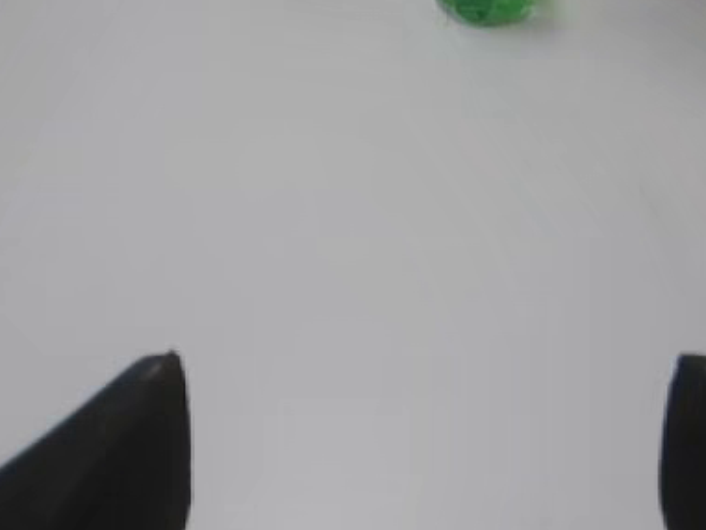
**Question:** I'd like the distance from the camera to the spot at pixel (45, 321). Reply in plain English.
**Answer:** The spot at pixel (45, 321) appears at a camera distance of 41.3 centimeters.

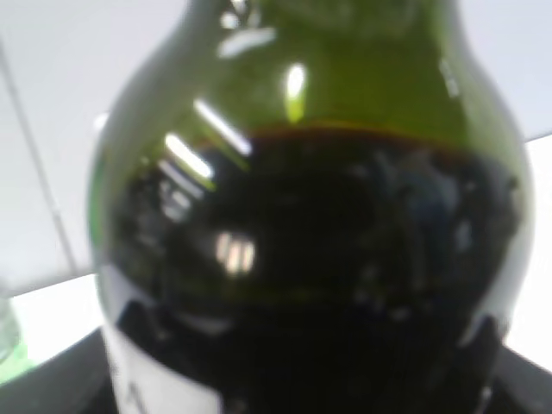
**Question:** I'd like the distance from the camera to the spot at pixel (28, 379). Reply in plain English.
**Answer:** The spot at pixel (28, 379) appears at a camera distance of 7.0 centimeters.

